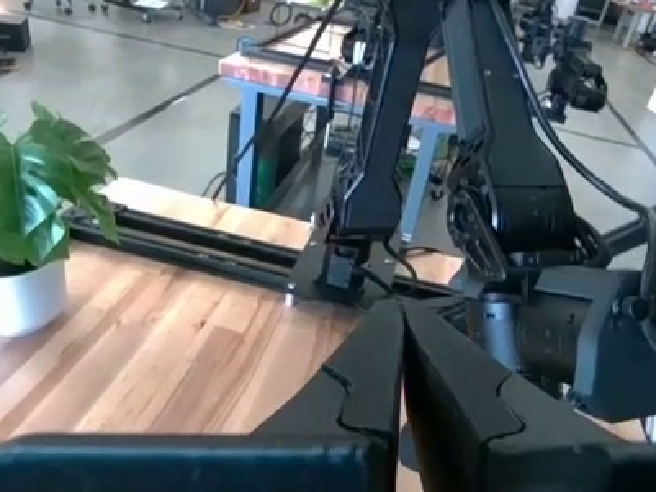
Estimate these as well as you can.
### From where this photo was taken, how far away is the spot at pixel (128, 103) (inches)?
142.5 inches

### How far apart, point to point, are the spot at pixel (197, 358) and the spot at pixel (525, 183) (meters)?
0.382 meters

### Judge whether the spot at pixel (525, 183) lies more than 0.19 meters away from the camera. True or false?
True

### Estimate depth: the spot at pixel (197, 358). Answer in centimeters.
56.3 centimeters

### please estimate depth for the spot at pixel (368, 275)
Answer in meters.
0.654 meters

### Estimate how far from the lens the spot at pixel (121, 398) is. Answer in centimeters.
50.8 centimeters

